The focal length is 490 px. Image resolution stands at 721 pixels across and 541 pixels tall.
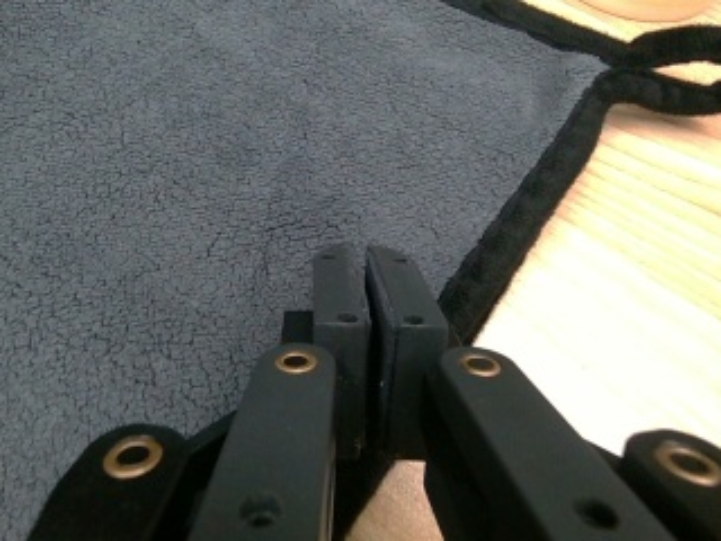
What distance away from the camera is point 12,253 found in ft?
0.313

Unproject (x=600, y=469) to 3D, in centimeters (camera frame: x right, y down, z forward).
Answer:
(2.5, 2.1, 5.2)

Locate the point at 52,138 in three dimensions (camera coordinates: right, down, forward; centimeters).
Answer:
(-7.5, -3.2, 11.3)

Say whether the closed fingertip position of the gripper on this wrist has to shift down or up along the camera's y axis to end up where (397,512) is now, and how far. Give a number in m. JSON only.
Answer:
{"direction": "down", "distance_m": 0.036}

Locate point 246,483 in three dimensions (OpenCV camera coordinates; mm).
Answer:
(-12, 21, 48)

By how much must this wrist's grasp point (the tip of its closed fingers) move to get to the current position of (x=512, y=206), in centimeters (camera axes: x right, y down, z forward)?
(3.5, -2.1, 0.2)

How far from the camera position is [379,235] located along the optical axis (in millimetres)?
108

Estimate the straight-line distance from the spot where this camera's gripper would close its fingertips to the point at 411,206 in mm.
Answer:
24

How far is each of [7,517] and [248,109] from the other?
10.3 centimetres

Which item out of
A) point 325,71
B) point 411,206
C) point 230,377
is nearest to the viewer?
point 230,377

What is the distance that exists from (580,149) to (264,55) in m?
0.092

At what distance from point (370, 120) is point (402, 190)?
0.086 ft

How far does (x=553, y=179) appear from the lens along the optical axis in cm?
12.5

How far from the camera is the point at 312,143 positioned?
4.81 inches

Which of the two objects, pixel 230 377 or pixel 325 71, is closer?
pixel 230 377

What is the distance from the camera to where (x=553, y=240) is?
0.132 meters

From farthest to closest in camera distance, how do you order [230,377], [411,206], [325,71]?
[325,71], [411,206], [230,377]

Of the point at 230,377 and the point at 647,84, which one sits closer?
the point at 230,377

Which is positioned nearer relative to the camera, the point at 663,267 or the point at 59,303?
the point at 59,303

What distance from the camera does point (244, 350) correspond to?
0.303ft

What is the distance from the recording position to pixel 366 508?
86 millimetres

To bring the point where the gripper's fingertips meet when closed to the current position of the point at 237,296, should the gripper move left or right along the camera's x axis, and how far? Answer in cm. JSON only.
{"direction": "left", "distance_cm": 2.4}

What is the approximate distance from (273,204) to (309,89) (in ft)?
0.147

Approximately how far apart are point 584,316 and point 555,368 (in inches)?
0.65

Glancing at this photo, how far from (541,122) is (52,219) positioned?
12.3cm

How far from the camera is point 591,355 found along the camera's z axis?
11.9cm

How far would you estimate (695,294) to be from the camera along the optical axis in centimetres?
13.1
